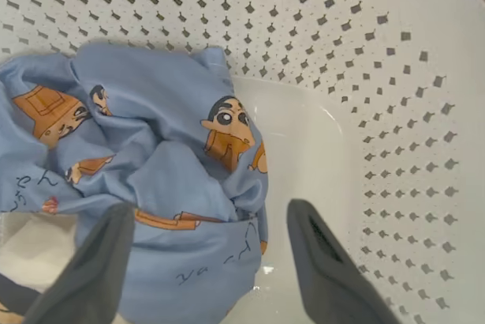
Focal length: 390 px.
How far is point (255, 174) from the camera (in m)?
0.20
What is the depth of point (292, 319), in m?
0.25
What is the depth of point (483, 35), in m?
0.13
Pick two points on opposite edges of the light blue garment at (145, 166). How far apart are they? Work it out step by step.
Physical span ≈ 18.0 cm
Edges: (4, 64), (261, 250)
Apparent span = √((261 − 4)² + (250 − 64)²) = 317 px
